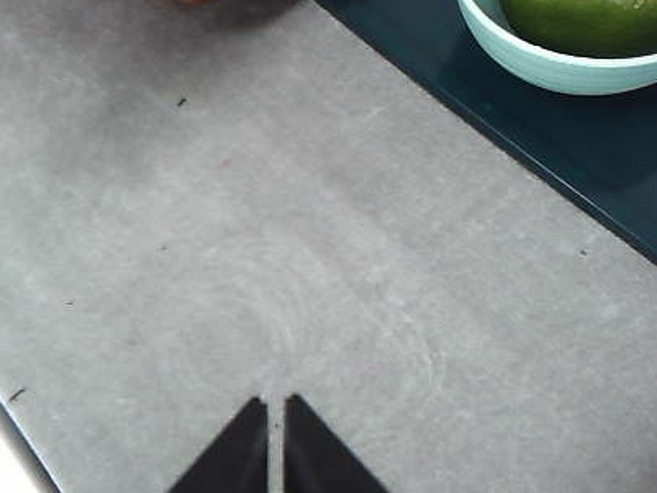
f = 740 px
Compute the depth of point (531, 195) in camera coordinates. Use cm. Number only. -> 32.2
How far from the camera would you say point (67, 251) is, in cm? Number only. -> 34.0
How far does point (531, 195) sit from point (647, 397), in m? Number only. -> 0.091
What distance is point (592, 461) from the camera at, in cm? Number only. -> 28.3
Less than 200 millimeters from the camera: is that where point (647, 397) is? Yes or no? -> no
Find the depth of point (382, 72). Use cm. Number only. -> 35.3
